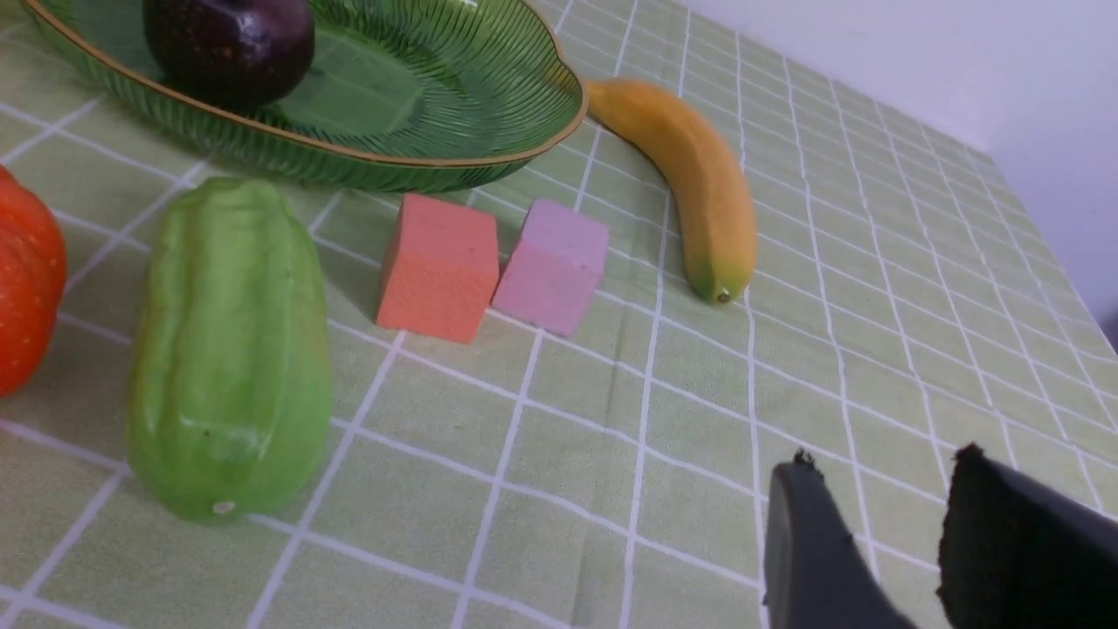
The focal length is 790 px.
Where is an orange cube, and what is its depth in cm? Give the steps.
Location: (440, 272)
Opposite edges: (424, 334), (456, 206)
Size in the image = √((456 - 424)² + (334 - 206)²) = 132 px
Real size ≈ 4.8 cm
Distance from the camera = focal length × real size / size in the image = 790 × 4.8 / 132 = 28.7 cm
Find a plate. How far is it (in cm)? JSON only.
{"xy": [440, 94], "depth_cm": 41.8}
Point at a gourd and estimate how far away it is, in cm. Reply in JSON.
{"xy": [231, 398], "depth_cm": 18.9}
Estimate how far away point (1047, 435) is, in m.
0.410
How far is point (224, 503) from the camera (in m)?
0.190
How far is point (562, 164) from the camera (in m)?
0.419
